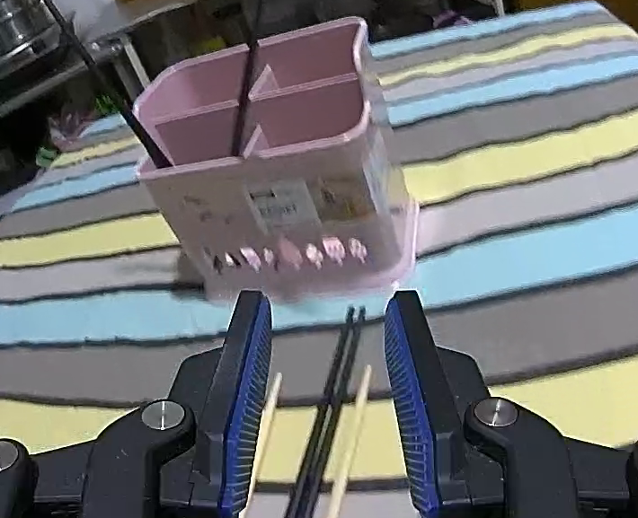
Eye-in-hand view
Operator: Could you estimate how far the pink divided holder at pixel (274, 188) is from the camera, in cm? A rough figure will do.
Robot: 30
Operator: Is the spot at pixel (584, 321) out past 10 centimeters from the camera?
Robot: yep
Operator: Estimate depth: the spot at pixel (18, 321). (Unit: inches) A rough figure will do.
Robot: 17
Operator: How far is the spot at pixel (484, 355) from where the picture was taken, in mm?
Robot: 277
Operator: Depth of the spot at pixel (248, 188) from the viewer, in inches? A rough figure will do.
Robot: 12
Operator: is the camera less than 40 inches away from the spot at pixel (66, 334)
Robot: yep
